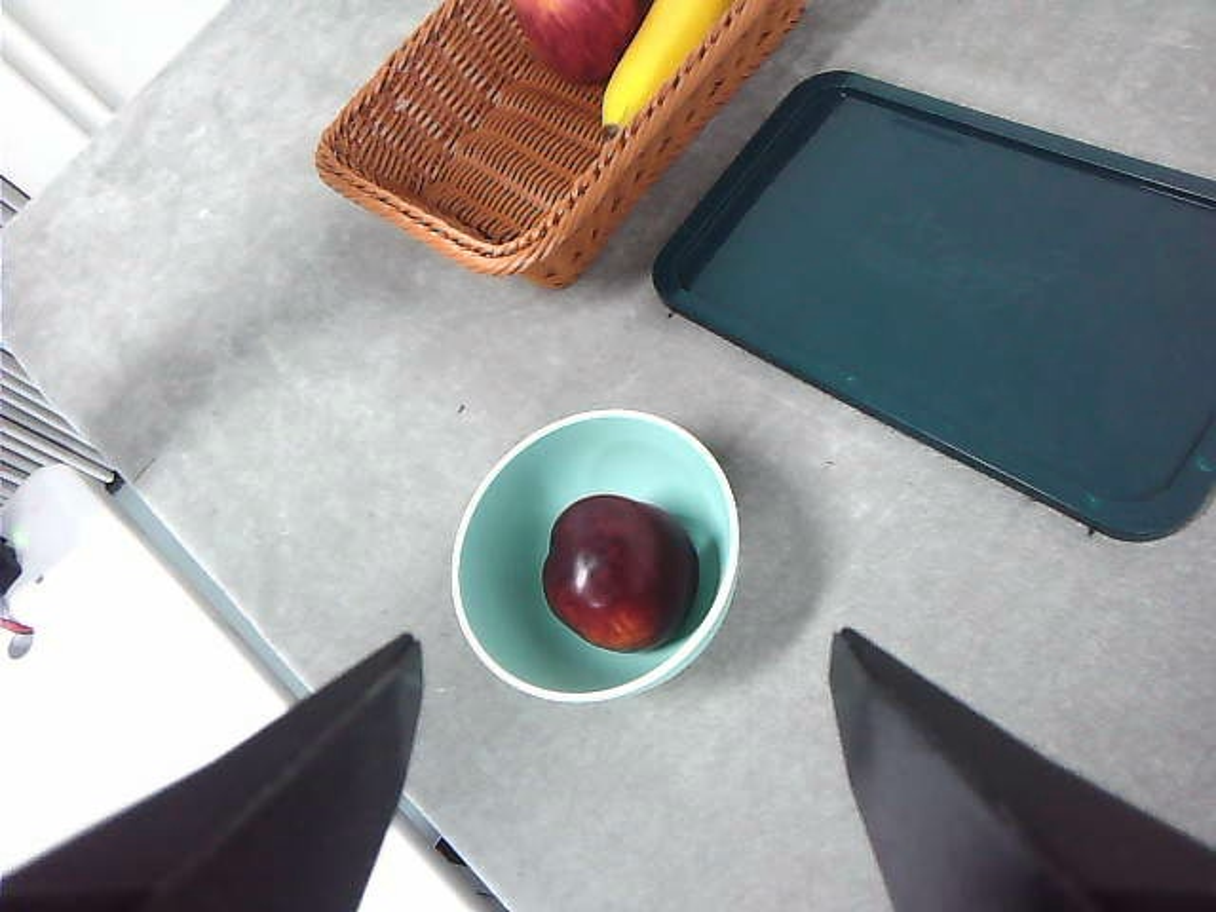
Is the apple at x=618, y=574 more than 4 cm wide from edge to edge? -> Yes.
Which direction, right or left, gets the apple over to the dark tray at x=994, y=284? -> Right.
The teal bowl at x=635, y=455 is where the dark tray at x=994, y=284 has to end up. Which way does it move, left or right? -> Left.
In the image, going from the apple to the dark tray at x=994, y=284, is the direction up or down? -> Up.
